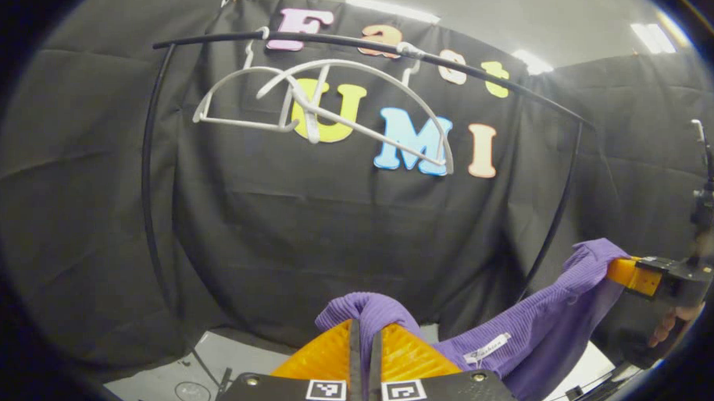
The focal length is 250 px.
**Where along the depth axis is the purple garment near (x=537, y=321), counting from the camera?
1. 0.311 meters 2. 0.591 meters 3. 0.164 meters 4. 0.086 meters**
3

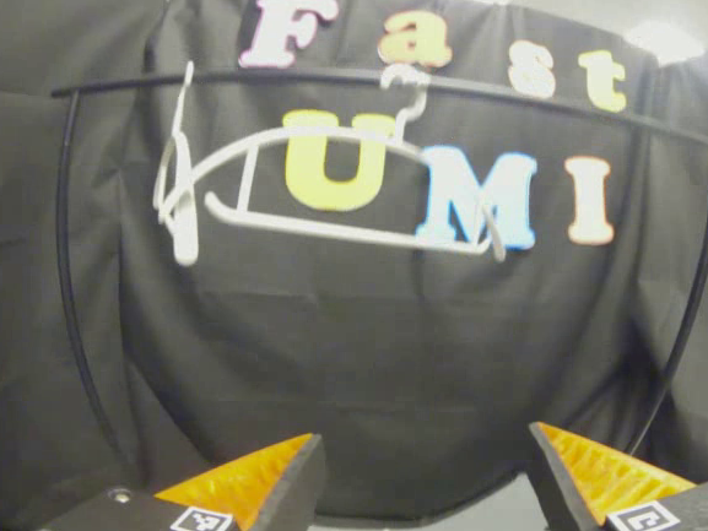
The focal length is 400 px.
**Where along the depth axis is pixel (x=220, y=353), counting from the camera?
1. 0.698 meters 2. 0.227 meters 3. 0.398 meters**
1

